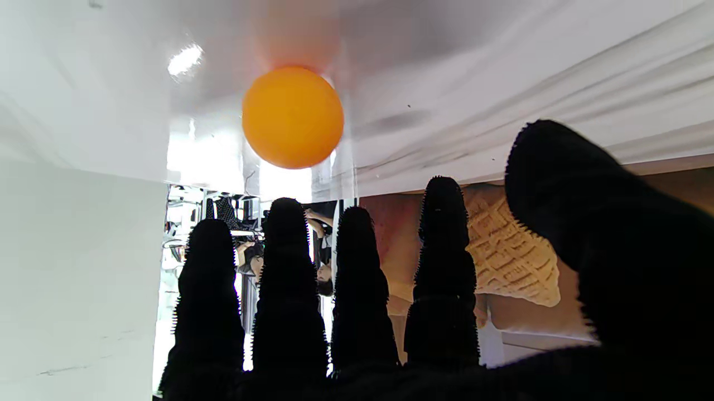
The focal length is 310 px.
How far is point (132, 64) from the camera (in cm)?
11.7
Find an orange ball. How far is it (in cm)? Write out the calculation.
Pixel: (293, 118)
Edge pixels: (242, 117), (343, 117)
Apparent size = 343 - 242 = 101 px
Real size ≈ 3.7 cm
Distance from the camera = focal length · real size / apparent size = 310 · 3.7 / 101 = 11.4 cm
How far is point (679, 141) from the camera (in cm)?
22.2
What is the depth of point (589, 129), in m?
0.195
